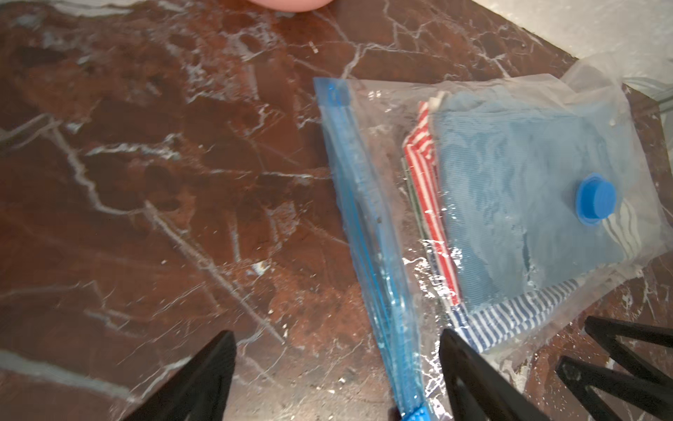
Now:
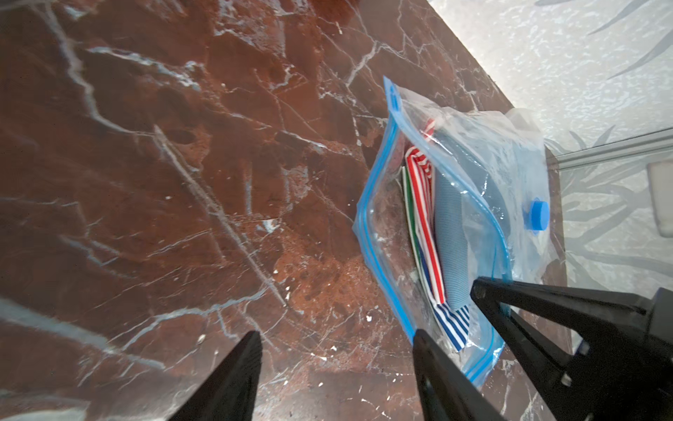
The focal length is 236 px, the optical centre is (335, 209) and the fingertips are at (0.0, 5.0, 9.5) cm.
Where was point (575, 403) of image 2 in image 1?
out of view
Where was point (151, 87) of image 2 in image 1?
[139, 169]
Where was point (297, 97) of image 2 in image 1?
[274, 134]
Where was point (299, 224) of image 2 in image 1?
[291, 260]
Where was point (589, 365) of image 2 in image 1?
out of view
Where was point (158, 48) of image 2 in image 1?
[141, 133]
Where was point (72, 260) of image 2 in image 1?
[95, 329]
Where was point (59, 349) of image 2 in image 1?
[94, 401]
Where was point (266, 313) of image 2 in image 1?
[265, 353]
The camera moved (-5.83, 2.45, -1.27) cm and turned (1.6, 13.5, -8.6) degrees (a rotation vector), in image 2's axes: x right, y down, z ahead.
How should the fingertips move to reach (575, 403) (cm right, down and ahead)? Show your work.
Same point in image 1: out of view, so can't triangulate
Depth by eye ≈ 12.7 cm
Right of the camera ≈ 13.0 cm
Down from the camera ≈ 9.8 cm
From the fingertips = (right, down, depth) - fingertips = (13.0, 9.8, 12.7) - (0.0, 5.0, 9.5) = (13.0, 4.8, 3.2) cm
If I closed now, would that point be between the fingertips? no
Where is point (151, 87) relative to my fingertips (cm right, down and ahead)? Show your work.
Same point in image 1: (139, 169)
Lens distortion: small
Without the rotation = (139, 169) rotated by (-1.6, -13.5, 8.6) degrees = (33, 124)
Parallax in x = 33 - 151 = -118 px
Pixels from centre = 33 - 335 = -302 px
Depth = (focal length * move right - pixels from centre * move ahead) / parallax = (236 * (-5.83) - (-302) * (-1.27)) / (-118) = (-1375.88 - 383.54) / (-118) = -1759.42 / (-118) = 14.9 cm
Right of the camera ≈ -11.7 cm
Down from the camera ≈ -7.2 cm
From the fingertips = (right, down, depth) - fingertips = (-11.7, -7.2, 14.9) - (0.0, 5.0, 9.5) = (-11.7, -12.2, 5.4) cm
If I closed now, would that point be between the fingertips? no
